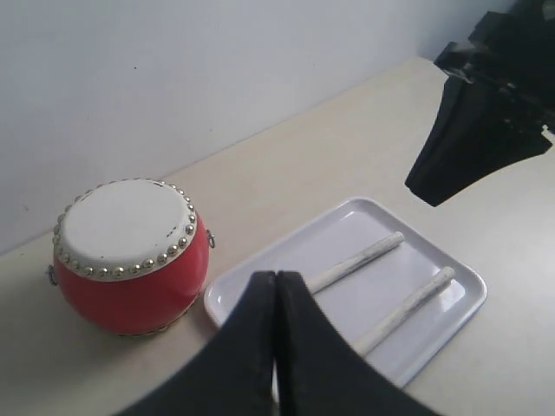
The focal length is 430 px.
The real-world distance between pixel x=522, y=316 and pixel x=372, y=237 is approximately 17 centimeters.
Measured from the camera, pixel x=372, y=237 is 52 centimeters away.
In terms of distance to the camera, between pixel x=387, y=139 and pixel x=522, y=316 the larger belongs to pixel x=387, y=139.
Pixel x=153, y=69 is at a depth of 49 centimeters.
